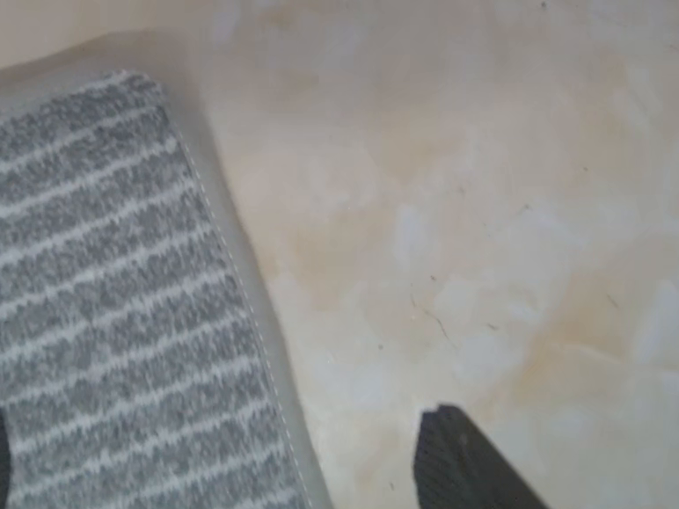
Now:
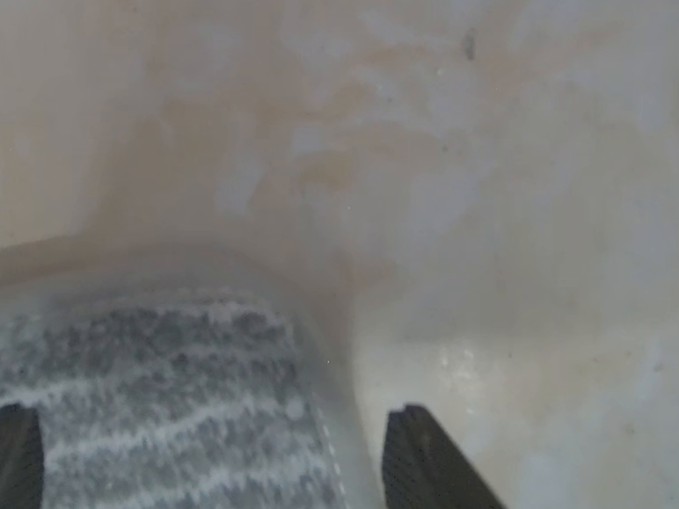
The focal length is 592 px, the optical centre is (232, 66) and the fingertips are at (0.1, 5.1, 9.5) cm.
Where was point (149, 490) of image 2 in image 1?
[86, 221]
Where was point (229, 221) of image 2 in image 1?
[218, 45]
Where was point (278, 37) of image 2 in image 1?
out of view
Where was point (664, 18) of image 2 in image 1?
out of view
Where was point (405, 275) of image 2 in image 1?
[324, 83]
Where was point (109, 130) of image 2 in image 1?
out of view
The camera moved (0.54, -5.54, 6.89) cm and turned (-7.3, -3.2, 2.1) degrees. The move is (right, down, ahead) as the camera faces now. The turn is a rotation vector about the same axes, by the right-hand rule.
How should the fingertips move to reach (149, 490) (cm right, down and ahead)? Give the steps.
In image 1: (86, 221)
Lens distortion: small
Corrected for the turn = (86, 221) rotated by (7.3, 3.2, -2.1) degrees = (128, 146)
Shift in y = 146 - 490 = -344 px
Pixels from centre = 146 - 66 = 80 px
Depth = (focal length * move down - pixels from centre * move ahead) / shift = (592 * (-5.54) - 80 * 6.89) / (-344) = (-3279.68 - 551.2) / (-344) = -3830.88 / (-344) = 11.1 cm
Right of the camera ~ -1.6 cm
Down from the camera ~ 7.4 cm
Offset = (right, down, depth) - fingertips = (-1.6, 7.4, 11.1) - (0.1, 5.1, 9.5) = (-1.7, 2.3, 1.6) cm
Is that point where the fingertips would close? no
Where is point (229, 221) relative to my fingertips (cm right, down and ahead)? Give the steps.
In image 1: (218, 45)
Lens distortion: small
Corrected for the turn = (218, 45) rotated by (7.3, 3.2, -2.1) degrees = (249, -31)
Shift in y = -31 - 221 = -252 px
Pixels from centre = -31 - 66 = -97 px
Depth = (focal length * move down - pixels from centre * move ahead) / shift = (592 * (-5.54) - (-97) * 6.89) / (-252) = (-3279.68 - (-668.33)) / (-252) = -2611.35 / (-252) = 10.4 cm
Right of the camera = (x - centre x) * depth / focal length = (229 - 232) * 10.4 / 592 = -0.1 cm
Down from the camera = (y - centre y) * depth / focal length = (221 - 66) * 10.4 / 592 = 2.7 cm
Offset = (right, down, depth) - fingertips = (-0.1, 2.7, 10.4) - (0.1, 5.1, 9.5) = (-0.2, -2.4, 0.9) cm
Is that point where the fingertips would close? no
